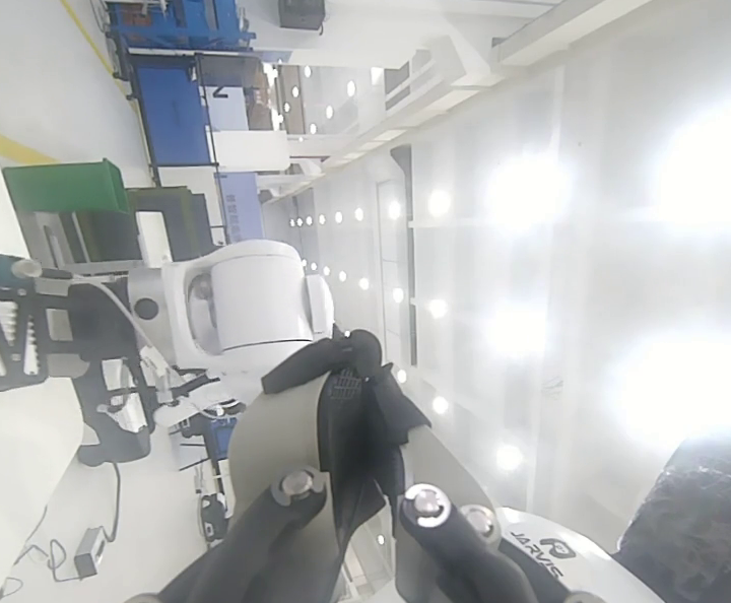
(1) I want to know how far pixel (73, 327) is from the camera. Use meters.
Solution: Around 0.30 metres.
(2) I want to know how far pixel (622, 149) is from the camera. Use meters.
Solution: Around 4.26 metres.
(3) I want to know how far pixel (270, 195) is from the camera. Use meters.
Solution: Around 7.47 metres.
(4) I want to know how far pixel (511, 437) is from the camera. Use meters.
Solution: Around 5.44 metres.
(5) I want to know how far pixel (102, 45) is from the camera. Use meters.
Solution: Around 5.25 metres.
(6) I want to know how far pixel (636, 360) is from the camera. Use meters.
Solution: Around 4.03 metres.
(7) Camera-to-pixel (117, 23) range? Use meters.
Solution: I'd estimate 5.60 metres.
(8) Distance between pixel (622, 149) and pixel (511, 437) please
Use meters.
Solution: ~3.25 metres
